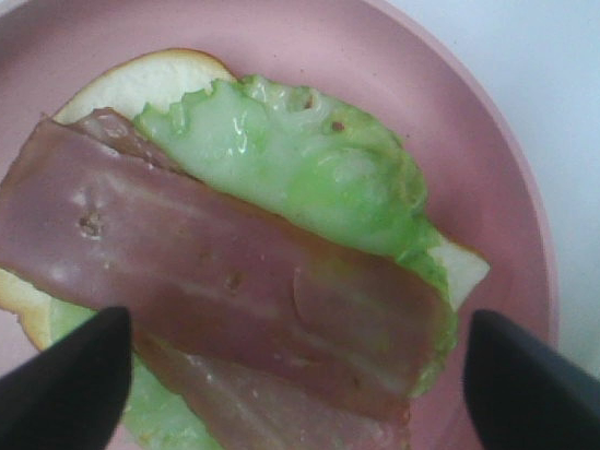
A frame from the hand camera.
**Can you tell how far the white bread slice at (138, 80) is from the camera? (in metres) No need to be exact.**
0.16m.

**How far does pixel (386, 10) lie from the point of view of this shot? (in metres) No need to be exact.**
0.16m.

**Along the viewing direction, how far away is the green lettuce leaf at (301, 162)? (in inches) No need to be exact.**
6in.

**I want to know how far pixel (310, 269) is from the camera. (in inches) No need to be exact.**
6in.

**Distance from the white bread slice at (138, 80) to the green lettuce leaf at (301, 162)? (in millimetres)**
52mm.

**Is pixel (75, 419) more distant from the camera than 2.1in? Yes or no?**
Yes.

